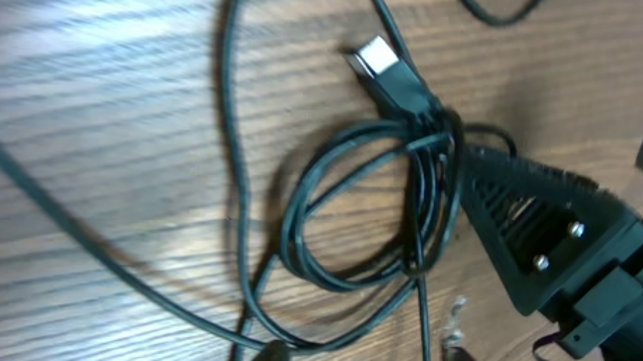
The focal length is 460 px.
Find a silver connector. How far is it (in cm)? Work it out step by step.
Position in the image: (375, 57)
Edges: (356, 70), (389, 46)
Size in the image = √((389 - 356)² + (70 - 46)²) = 41 px
True size ≈ 1.9 cm
Depth = focal length · true size / size in the image = 460 · 1.9 / 41 = 21.3 cm
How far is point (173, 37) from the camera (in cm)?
16.6
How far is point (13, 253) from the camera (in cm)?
15.6
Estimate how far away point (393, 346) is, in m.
0.292
